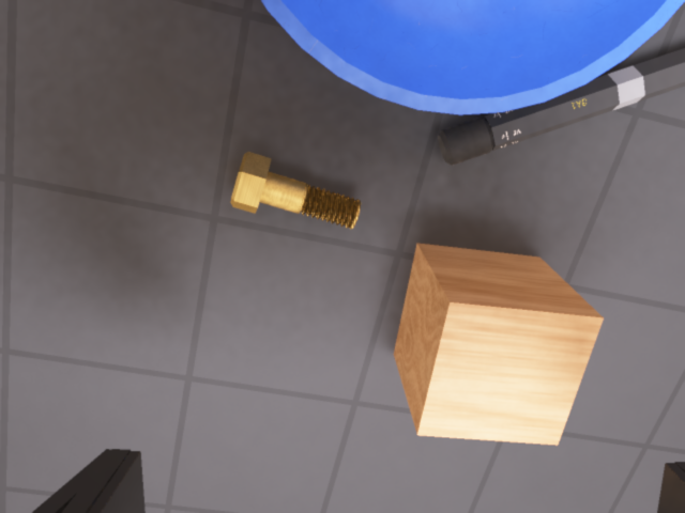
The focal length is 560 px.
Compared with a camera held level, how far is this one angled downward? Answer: 67 deg
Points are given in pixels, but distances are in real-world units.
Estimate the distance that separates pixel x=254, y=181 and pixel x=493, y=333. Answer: 2.5 inches
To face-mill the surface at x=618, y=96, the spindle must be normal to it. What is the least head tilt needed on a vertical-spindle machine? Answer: 1 deg
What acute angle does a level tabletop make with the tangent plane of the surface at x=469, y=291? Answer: 90 deg
